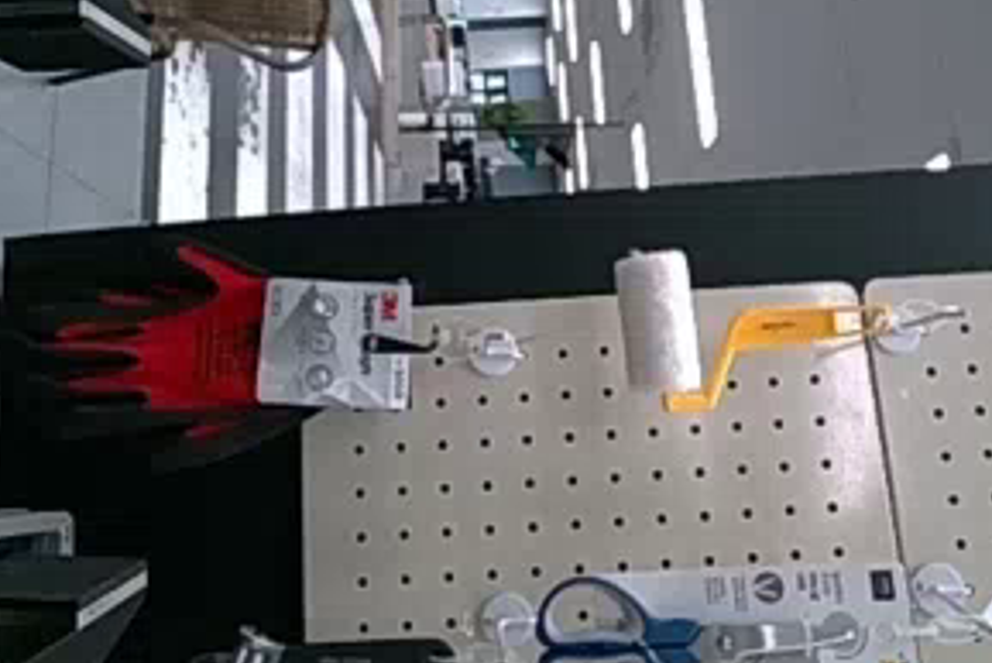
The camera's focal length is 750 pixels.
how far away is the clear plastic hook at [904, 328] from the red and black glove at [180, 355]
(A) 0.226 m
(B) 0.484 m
(B)
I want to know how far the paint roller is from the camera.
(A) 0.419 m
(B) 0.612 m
(A)
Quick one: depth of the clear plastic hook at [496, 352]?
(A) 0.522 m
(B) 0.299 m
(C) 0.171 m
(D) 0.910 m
(A)
